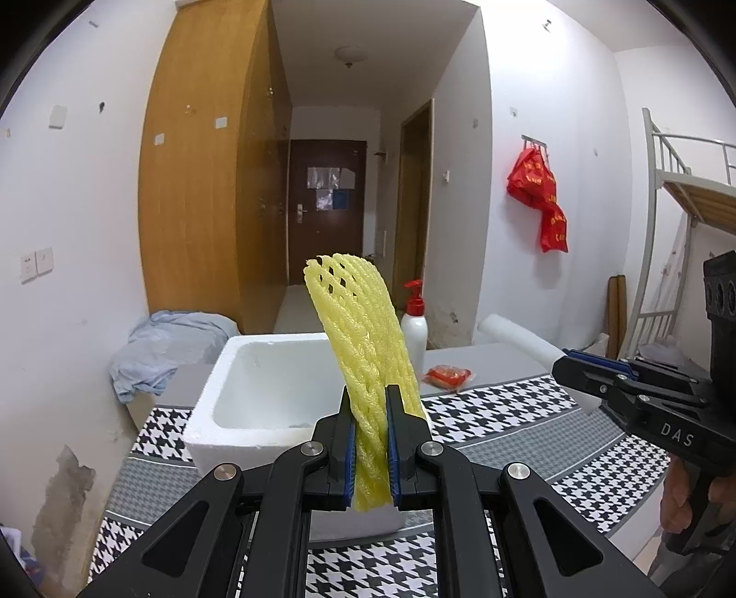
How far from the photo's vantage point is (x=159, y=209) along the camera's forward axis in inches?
42.19

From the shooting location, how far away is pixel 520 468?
0.215ft

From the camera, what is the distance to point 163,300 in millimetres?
1251

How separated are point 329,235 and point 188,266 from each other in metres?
2.692

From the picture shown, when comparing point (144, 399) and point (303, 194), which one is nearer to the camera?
point (144, 399)

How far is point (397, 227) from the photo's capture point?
280.5 centimetres

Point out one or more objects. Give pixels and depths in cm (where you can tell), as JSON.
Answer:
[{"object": "white foam box", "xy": [258, 391], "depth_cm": 30.9}, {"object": "yellow foam net", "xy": [364, 331]}]

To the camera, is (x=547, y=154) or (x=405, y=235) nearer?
(x=547, y=154)

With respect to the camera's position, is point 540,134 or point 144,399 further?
point 540,134

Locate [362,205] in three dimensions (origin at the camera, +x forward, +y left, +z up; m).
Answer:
(3.675, 0.107, 1.578)

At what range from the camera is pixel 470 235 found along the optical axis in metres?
1.516

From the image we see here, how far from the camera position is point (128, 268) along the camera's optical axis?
1018 millimetres

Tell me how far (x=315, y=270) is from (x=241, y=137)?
56.85 inches

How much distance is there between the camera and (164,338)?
3.547ft

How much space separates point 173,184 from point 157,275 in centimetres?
49.1

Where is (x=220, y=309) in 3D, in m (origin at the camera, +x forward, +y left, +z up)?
(1.345, 0.786, 0.057)

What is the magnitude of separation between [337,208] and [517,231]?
2.777m

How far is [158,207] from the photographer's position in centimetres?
106.6
